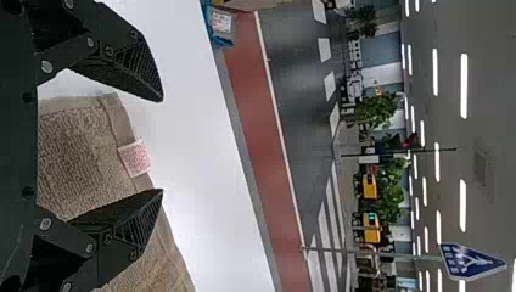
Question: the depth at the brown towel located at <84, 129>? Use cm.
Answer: 18.3cm

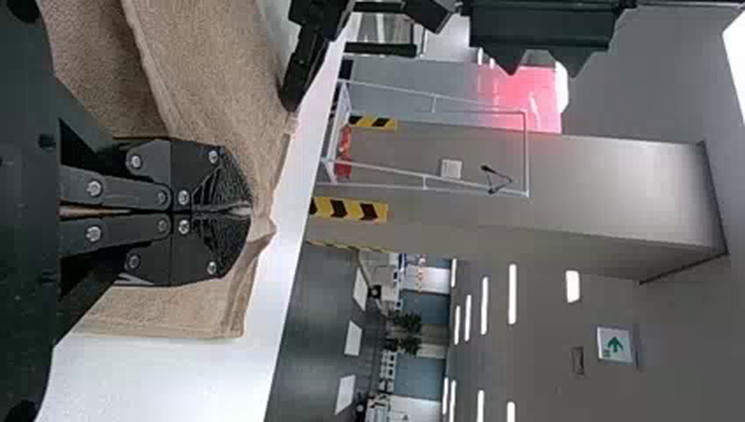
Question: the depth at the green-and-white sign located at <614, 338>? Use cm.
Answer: 279.5cm

